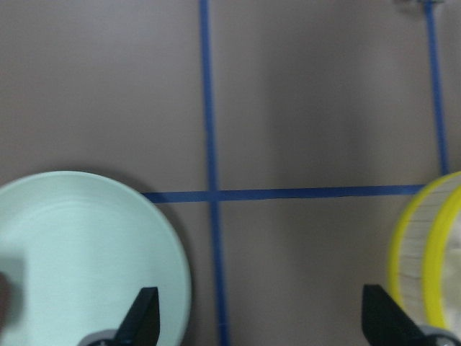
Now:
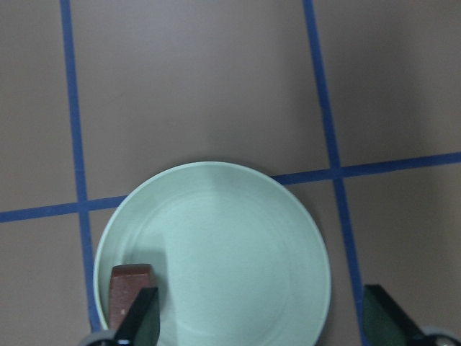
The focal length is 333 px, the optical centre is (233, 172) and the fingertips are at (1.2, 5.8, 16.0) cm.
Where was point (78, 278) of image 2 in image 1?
out of view
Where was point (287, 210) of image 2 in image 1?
[154, 227]
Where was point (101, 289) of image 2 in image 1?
out of view
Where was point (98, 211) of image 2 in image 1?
out of view
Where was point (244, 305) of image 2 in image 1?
[104, 320]
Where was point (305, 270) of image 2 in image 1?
[167, 290]
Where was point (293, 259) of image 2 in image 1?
[158, 278]
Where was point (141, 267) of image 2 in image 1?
out of view
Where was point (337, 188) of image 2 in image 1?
[212, 210]
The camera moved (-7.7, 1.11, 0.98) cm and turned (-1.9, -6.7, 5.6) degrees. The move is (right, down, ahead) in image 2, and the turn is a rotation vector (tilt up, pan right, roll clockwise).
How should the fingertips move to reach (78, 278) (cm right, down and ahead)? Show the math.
Same point in image 1: out of view, so can't triangulate
Depth by eye: about 30.9 cm
Right of the camera = (x - centre x) * depth / focal length = (78 - 233) * 30.9 / 333 = -14.4 cm
Down from the camera = (y - centre y) * depth / focal length = (278 - 172) * 30.9 / 333 = 9.8 cm
From the fingertips = (right, down, depth) - fingertips = (-14.4, 9.8, 30.9) - (1.2, 5.8, 16.0) = (-15.6, 4.0, 14.9) cm
Would closing now pinch that exact spot? no
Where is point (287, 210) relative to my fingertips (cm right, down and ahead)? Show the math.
Same point in image 1: (154, 227)
Lens distortion: small
Corrected for the turn = (154, 227) rotated by (1.9, 6.7, -5.6) degrees = (199, 220)
Disparity in x = 199 - 287 = -88 px
Pixels from centre = 199 - 233 = -34 px
Depth = (focal length * move right - pixels from centre * move ahead) / disparity = (333 * (-7.7) - (-34) * 0.98) / (-88) = (-2564.1 - (-33.32)) / (-88) = -2530.78 / (-88) = 28.8 cm
Right of the camera = (x - centre x) * depth / focal length = (287 - 233) * 28.8 / 333 = 4.7 cm
Down from the camera = (y - centre y) * depth / focal length = (210 - 172) * 28.8 / 333 = 3.3 cm
From the fingertips = (right, down, depth) - fingertips = (4.7, 3.3, 28.8) - (1.2, 5.8, 16.0) = (3.5, -2.5, 12.8) cm
Would closing now pinch that exact spot? no
